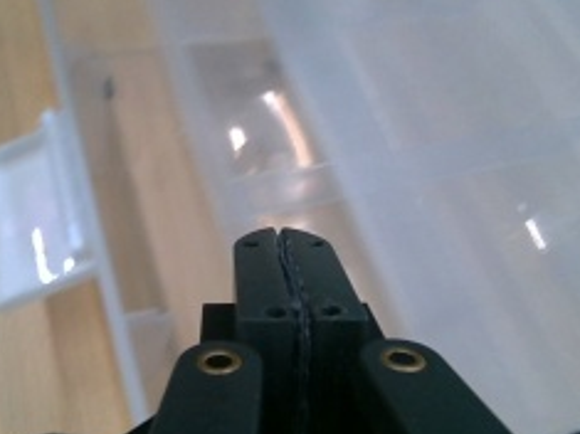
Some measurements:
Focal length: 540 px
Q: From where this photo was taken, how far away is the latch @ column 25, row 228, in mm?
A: 206
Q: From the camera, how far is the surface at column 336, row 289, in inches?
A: 3.5
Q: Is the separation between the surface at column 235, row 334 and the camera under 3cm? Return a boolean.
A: False
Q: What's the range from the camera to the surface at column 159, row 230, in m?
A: 0.300
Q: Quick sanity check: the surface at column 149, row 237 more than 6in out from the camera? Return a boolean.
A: True
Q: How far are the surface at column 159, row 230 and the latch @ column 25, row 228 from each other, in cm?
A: 9.9
